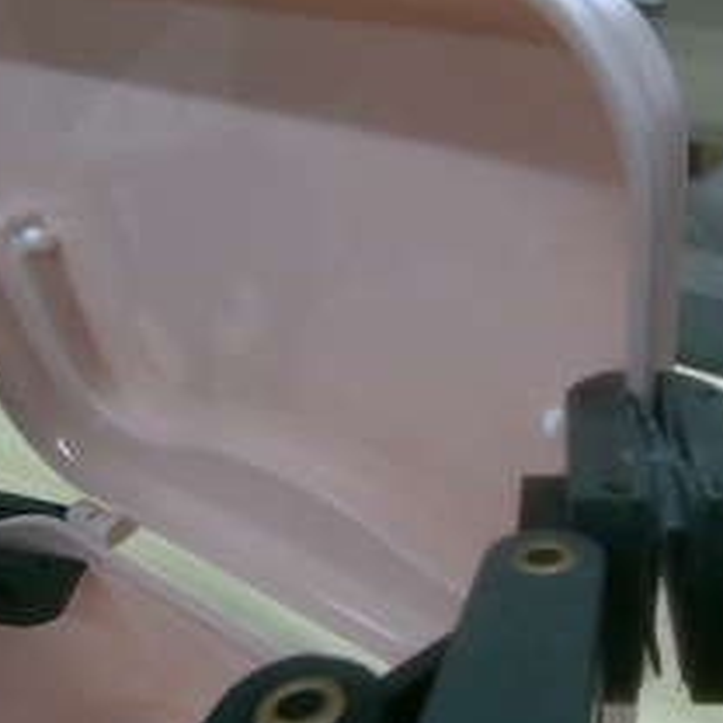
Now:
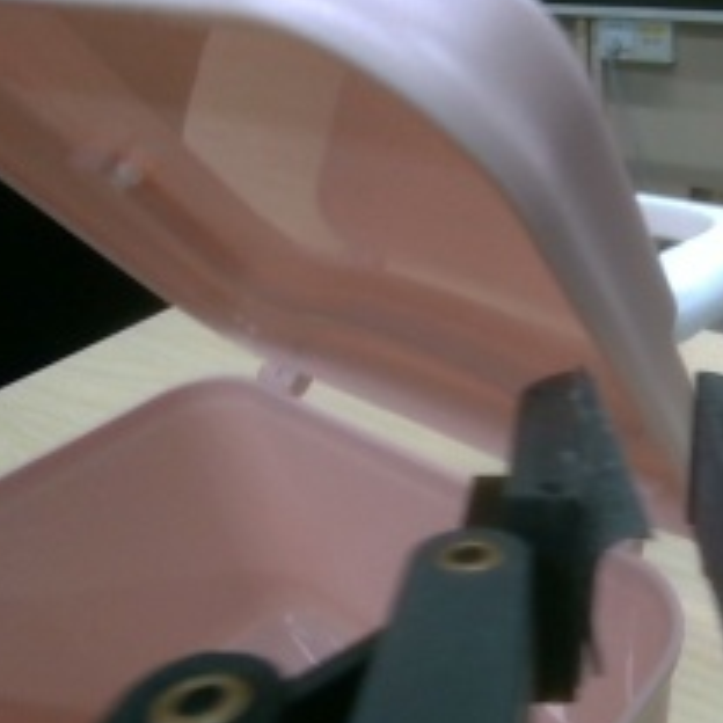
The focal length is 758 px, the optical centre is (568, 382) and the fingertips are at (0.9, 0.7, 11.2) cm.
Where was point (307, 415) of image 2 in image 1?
[121, 571]
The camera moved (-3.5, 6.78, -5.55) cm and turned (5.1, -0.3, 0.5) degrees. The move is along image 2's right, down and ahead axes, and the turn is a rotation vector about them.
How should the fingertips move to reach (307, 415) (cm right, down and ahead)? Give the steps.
Same point in image 1: (121, 571)
Lens distortion: small
With the camera's turn undone = (121, 571) rotated by (-5.1, 0.3, -0.5) degrees = (116, 648)
Shift in y = 648 - 415 = 233 px
Pixels from centre = 648 - 382 = 266 px
Depth = (focal length * move down - pixels from centre * move ahead) / shift = (758 * 6.78 - 266 * (-5.55)) / 233 = (5139.24 - (-1476.3)) / 233 = 6615.54 / 233 = 28.4 cm
Right of the camera = (x - centre x) * depth / focal length = (307 - 568) * 28.4 / 758 = -9.8 cm
Down from the camera = (y - centre y) * depth / focal length = (415 - 382) * 28.4 / 758 = 1.2 cm
From the fingertips = (right, down, depth) - fingertips = (-9.8, 1.2, 28.4) - (0.9, 0.7, 11.2) = (-10.7, 0.5, 17.2) cm
If I closed now, would that point be between the fingertips? no
